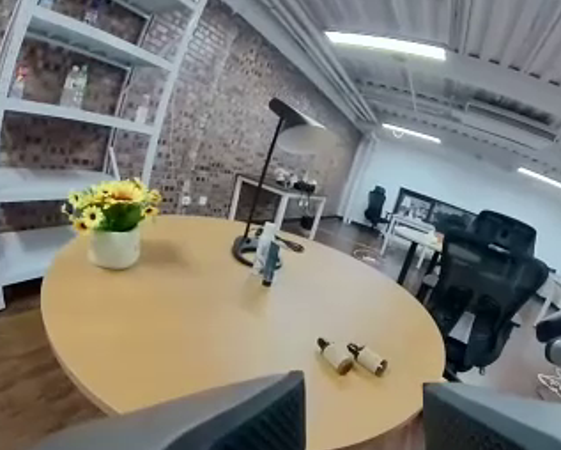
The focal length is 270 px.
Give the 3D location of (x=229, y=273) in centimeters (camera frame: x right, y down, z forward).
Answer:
(-13.3, 12.2, 69.2)

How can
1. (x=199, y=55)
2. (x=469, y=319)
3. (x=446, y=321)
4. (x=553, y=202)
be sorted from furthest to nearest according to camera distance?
(x=553, y=202) → (x=199, y=55) → (x=446, y=321) → (x=469, y=319)

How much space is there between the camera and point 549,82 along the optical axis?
1.856 metres

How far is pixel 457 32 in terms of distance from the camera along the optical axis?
212.3cm

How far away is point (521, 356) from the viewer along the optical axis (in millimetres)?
1812

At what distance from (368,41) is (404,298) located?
245.6 centimetres

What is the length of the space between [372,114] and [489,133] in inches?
89.15

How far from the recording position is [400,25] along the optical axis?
7.847ft

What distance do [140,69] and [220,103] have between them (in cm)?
95.6

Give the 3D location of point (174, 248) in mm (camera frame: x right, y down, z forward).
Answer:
(-292, 62, 743)

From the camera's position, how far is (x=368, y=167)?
5.317 m

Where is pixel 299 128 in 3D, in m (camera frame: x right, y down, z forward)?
(0.045, -0.261, 0.711)

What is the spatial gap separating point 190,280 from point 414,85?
466.0 centimetres

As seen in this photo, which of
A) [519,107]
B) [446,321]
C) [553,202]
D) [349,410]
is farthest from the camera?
[553,202]

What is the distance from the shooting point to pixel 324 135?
2.323 ft

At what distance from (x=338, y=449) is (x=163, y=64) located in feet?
6.714

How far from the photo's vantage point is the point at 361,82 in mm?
4519

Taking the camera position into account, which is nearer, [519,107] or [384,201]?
[519,107]

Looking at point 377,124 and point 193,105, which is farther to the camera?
point 377,124

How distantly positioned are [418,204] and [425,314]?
15.455ft

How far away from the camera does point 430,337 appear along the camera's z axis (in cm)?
56.7

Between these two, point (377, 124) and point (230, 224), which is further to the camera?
point (377, 124)

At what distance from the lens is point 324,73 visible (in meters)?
3.988
